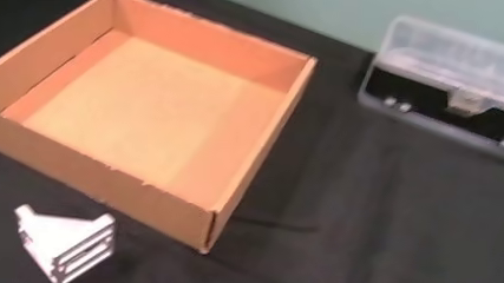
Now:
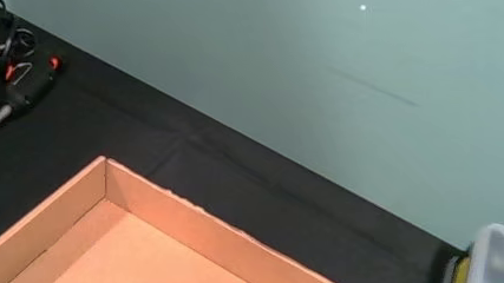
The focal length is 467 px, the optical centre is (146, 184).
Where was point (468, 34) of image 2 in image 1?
out of view
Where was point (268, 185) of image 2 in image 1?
[236, 22]
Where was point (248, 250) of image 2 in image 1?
[225, 40]
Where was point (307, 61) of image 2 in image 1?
out of view
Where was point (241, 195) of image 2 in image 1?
hidden
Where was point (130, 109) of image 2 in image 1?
out of view
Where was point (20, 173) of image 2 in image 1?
[43, 18]
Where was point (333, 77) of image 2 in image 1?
out of view
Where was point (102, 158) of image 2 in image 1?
out of view
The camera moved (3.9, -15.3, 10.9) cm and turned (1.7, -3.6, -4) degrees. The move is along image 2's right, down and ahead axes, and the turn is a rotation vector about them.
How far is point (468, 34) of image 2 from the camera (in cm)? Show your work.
In image 1: out of view, so can't triangulate
Depth ~ 50.9 cm
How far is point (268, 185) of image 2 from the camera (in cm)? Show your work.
In image 1: (236, 22)
Lens distortion: small
Without the rotation = (236, 22) rotated by (-1.7, 3.6, 4) degrees = (277, 43)
Parallax in y = 43 - 185 = -142 px
Pixels from centre = 43 - 184 = -141 px
Depth = (focal length * move down - pixels from centre * move ahead) / parallax = (467 * (-15.3) - (-141) * 10.9) / (-142) = (-7145.1 - (-1536.9)) / (-142) = -5608.2 / (-142) = 39.5 cm
